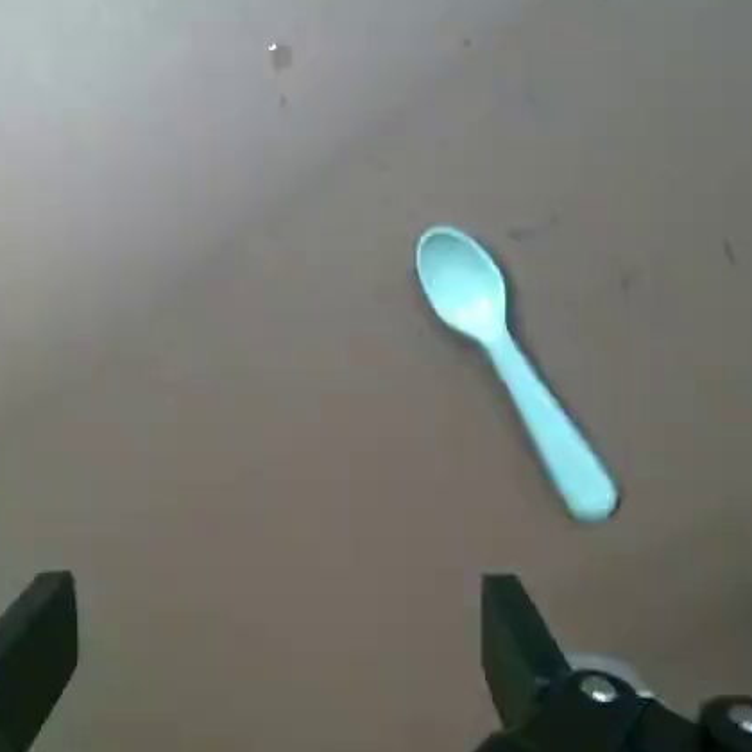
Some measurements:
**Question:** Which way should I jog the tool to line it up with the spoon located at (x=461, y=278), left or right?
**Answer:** Right.

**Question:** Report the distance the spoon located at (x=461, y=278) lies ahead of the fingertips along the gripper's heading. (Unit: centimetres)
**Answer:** 16.6 cm.

